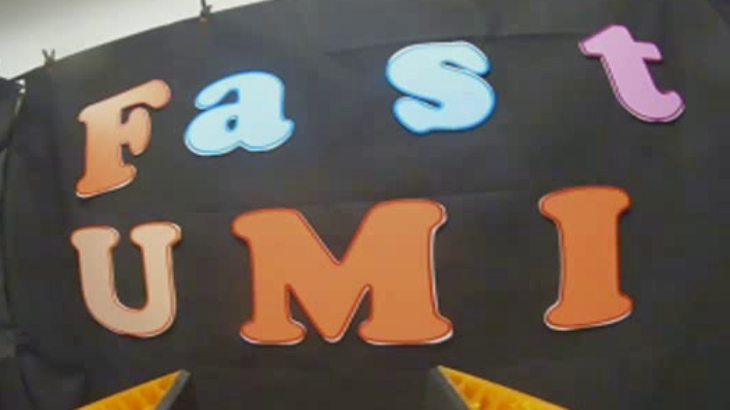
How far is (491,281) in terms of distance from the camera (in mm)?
600

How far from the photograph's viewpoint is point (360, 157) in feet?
2.137

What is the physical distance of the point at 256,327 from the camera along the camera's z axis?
63.4 cm

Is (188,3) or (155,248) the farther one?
(188,3)

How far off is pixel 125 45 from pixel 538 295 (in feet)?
2.916

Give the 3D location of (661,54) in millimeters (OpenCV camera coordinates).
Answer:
(505, -285, 605)

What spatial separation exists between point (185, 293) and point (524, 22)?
28.79 inches

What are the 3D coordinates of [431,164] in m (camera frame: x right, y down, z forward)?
(0.095, -0.065, 0.635)

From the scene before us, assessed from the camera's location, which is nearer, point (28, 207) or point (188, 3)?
point (28, 207)

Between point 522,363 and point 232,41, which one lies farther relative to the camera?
point 232,41

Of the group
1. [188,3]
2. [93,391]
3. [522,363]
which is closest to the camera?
[522,363]

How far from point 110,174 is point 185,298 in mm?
300

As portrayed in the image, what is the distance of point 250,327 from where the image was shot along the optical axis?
0.635 m

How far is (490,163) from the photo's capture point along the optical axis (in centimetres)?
62.3

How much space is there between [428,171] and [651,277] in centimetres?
38.3

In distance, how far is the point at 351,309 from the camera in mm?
620

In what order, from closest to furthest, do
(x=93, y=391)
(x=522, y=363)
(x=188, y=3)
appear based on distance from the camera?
(x=522, y=363) → (x=93, y=391) → (x=188, y=3)

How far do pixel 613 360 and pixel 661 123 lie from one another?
1.354 ft

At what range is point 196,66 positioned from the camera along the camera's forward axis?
723 mm

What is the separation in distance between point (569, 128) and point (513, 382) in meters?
0.420

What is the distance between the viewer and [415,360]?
1.956 ft

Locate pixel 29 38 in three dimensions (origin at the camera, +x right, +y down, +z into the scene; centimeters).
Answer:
(-120.8, -74.0, 124.8)

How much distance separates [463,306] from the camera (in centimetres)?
60.0
